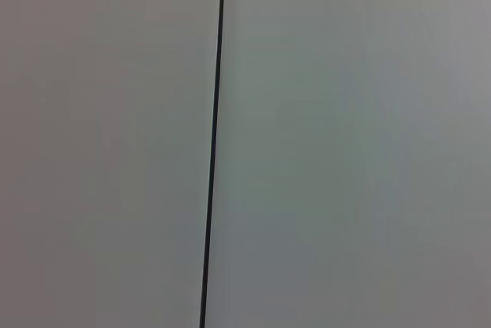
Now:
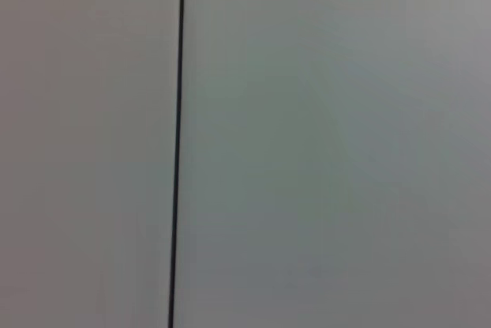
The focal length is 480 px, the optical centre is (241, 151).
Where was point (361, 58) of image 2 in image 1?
[388, 126]
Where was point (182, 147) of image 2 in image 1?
[214, 207]
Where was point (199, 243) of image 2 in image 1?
[227, 303]
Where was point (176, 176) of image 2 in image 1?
[207, 236]
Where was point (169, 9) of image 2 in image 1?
[206, 76]
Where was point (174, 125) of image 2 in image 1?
[207, 185]
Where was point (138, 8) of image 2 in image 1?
[177, 75]
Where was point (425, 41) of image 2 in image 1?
[451, 112]
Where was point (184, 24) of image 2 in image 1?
[219, 90]
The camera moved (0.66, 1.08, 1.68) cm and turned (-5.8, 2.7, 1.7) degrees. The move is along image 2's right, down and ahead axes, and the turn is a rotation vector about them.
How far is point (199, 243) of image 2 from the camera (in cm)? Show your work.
Match in image 1: (227, 303)
Lens distortion: small
With the camera's turn undone = (227, 303) rotated by (5.8, -2.7, -1.7) degrees = (209, 252)
Shift in x = 209 - 199 = 10 px
Pixels from centre = 209 - 241 = -32 px
Depth = (focal length * move right - pixels from centre * move ahead) / shift = (480 * 0.66 - (-32) * 1.68) / 10 = (316.8 - (-53.76)) / 10 = 370.56 / 10 = 37.1 cm
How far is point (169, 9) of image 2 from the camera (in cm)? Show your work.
Match in image 1: (206, 76)
Lens distortion: small
With the camera's turn undone = (206, 76) rotated by (5.8, -2.7, -1.7) degrees = (179, 26)
Shift in y = 26 - 9 = 17 px
Pixels from centre = 26 - 151 = -125 px
Depth = (focal length * move down - pixels from centre * move ahead) / shift = (480 * 1.08 - (-125) * 1.68) / 17 = (518.4 - (-210)) / 17 = 728.4 / 17 = 42.8 cm
